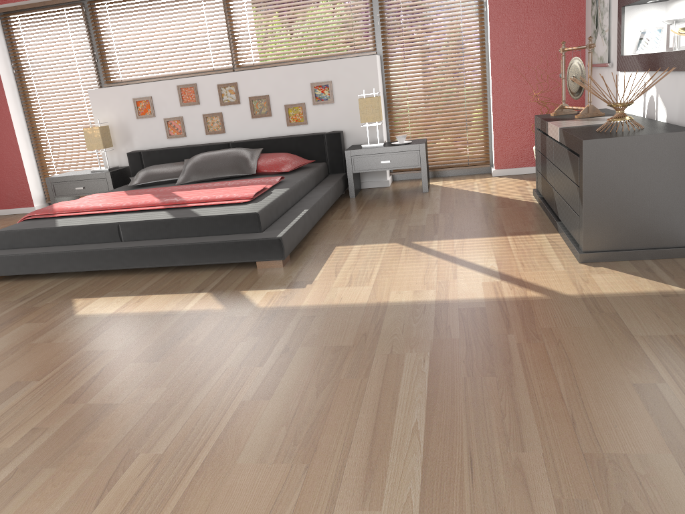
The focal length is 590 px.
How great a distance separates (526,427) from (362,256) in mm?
1925

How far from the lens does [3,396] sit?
2.24m

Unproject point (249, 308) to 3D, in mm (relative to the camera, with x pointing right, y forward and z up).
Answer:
(-451, 2866, -247)

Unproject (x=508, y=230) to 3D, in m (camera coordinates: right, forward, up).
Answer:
(1.03, 3.70, 0.16)

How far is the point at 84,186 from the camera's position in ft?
18.8

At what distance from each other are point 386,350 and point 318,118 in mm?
3749

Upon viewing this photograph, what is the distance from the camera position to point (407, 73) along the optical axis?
560 centimetres

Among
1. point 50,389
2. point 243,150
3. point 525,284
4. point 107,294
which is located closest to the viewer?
point 50,389

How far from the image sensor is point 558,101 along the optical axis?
17.4 ft

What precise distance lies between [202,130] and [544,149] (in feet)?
10.9

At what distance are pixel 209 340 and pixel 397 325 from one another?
804 mm

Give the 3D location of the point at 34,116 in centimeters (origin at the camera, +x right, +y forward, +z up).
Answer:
(-331, 637, 150)

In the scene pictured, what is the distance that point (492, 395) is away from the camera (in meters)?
1.87

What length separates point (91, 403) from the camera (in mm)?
2108

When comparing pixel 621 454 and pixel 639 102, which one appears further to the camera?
pixel 639 102

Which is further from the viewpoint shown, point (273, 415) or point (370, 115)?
point (370, 115)

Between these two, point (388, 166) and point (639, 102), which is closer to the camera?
point (639, 102)

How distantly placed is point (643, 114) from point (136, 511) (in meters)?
3.58

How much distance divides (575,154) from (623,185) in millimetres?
309

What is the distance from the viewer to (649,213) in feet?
9.39

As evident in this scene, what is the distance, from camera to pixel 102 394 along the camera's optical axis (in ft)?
7.09

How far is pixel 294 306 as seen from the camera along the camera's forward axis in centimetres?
282

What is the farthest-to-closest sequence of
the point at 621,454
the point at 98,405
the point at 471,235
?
1. the point at 471,235
2. the point at 98,405
3. the point at 621,454
